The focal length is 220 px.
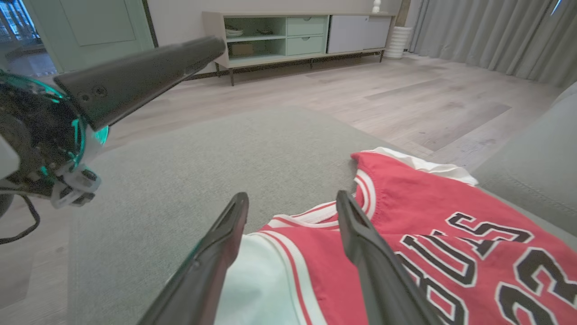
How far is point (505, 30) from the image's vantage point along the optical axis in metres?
2.354

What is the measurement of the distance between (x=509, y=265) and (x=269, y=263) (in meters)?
0.195

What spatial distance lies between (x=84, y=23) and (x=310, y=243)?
7.526 feet

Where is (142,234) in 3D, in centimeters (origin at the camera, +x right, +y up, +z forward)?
(-16.0, -5.9, 24.1)

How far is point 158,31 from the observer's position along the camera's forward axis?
5.389ft

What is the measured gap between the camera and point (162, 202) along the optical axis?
0.908ft

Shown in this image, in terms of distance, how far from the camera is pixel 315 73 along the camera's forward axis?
2.200 meters

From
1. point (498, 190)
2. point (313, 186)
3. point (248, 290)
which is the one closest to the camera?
point (248, 290)

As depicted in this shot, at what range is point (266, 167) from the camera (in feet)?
1.057

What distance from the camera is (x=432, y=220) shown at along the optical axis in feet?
0.767

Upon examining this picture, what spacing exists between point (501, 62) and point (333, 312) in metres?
3.684

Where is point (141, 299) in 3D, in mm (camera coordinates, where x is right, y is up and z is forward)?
(-129, -105, 191)

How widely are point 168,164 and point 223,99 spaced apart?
57.05 inches

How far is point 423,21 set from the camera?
2951 millimetres

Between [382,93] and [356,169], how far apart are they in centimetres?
171.2

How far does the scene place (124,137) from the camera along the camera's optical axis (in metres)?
1.193

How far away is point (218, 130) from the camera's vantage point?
0.432m

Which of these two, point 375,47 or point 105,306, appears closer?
point 105,306

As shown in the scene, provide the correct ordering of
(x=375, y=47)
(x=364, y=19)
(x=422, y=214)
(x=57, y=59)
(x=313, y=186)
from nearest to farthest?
(x=422, y=214), (x=313, y=186), (x=57, y=59), (x=364, y=19), (x=375, y=47)

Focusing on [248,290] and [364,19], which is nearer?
[248,290]

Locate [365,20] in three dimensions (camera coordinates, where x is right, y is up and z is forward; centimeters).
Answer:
(76.6, 159.5, 217.2)

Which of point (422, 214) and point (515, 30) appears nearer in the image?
point (422, 214)

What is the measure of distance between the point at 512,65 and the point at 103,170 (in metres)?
3.714
